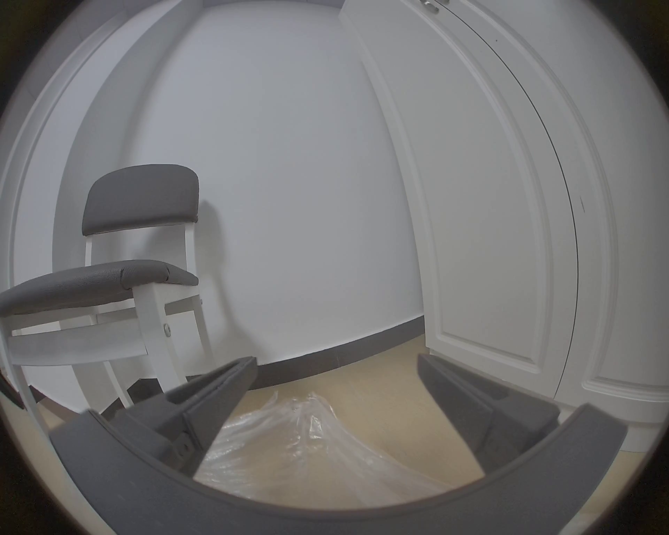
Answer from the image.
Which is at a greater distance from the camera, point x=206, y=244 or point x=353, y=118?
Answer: Point x=353, y=118 sits farther back.
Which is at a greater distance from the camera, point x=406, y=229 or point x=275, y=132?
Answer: Point x=406, y=229 sits farther back.
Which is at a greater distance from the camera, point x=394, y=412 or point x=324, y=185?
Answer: Point x=324, y=185 sits farther back.
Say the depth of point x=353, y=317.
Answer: I'd say 67cm.
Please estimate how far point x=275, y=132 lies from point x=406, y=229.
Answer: Somewhere around 68cm.
